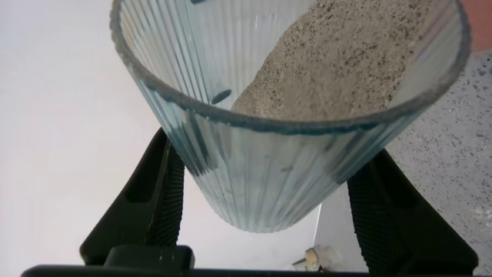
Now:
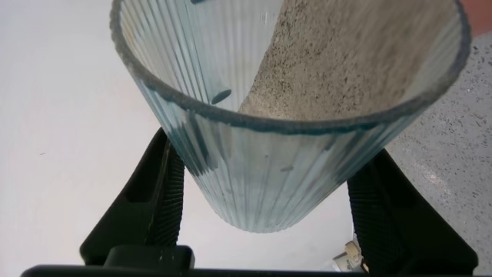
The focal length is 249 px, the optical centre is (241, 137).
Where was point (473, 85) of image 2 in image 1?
[454, 105]
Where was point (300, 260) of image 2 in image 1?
[261, 264]
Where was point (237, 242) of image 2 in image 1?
[201, 243]
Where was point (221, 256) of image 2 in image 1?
hidden
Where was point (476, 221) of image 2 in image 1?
hidden
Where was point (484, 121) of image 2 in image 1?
[460, 142]
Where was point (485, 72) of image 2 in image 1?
[468, 95]
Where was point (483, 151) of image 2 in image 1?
[453, 170]
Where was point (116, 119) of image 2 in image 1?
[83, 100]
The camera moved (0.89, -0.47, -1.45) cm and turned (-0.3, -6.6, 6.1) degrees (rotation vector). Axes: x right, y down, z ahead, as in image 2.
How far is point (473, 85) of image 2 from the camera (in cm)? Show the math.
Same point in image 1: (454, 105)
Lens distortion: small
Without the rotation = (454, 105) rotated by (0.3, 6.6, -6.1) degrees = (504, 73)
Disparity in x = 504 - 473 = 31 px
Pixels from centre = 504 - 241 = 263 px
Depth = (focal length * move right - pixels from centre * move ahead) / disparity = (249 * 0.89 - 263 * (-1.45)) / 31 = (221.61 - (-381.35)) / 31 = 602.96 / 31 = 19.5 cm
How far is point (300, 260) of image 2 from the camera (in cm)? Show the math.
Same point in image 1: (261, 264)
Lens distortion: small
Without the rotation = (261, 264) rotated by (0.3, 6.6, -6.1) degrees = (304, 260)
Disparity in x = 304 - 300 = 4 px, too small to triangulate
Depth by eye ~ 92.8 cm
